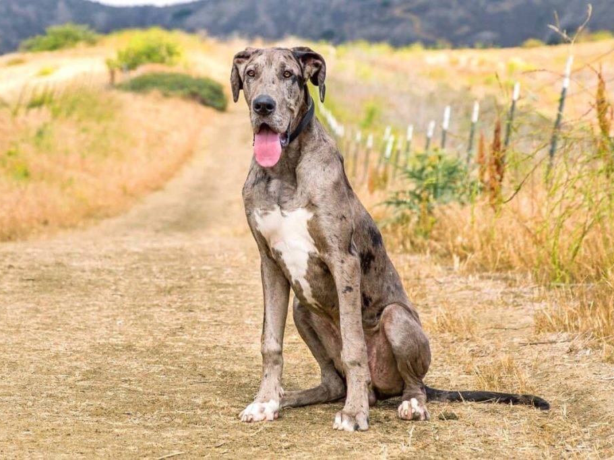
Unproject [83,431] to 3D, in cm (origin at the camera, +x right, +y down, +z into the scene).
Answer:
(-112, 101, 413)

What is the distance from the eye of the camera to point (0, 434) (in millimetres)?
4020

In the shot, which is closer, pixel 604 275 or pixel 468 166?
pixel 604 275

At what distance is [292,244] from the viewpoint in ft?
14.1

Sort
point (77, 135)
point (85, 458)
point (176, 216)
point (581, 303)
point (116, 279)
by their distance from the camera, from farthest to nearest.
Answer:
point (77, 135), point (176, 216), point (116, 279), point (581, 303), point (85, 458)

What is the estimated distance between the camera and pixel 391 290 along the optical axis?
4.67m

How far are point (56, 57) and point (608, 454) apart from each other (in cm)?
5601

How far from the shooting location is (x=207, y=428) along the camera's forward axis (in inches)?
168

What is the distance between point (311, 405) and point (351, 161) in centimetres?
1890

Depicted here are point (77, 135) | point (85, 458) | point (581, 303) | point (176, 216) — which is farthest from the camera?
point (77, 135)

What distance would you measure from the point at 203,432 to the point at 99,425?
543 mm

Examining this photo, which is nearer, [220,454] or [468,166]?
[220,454]

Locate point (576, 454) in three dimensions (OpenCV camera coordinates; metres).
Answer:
(1.33, 1.11, 4.08)

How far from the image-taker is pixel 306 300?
4547mm

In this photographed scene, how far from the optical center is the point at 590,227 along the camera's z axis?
6603 mm

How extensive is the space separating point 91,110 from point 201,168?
375 cm

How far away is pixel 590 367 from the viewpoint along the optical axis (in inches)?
215

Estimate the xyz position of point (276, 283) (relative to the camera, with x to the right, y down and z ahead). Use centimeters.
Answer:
(-16, 29, 448)

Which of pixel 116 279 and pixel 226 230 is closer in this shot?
pixel 116 279

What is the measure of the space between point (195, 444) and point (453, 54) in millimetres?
53412

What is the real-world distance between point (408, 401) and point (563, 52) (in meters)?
50.0

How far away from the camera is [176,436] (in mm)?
4115

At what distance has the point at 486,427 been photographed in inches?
174
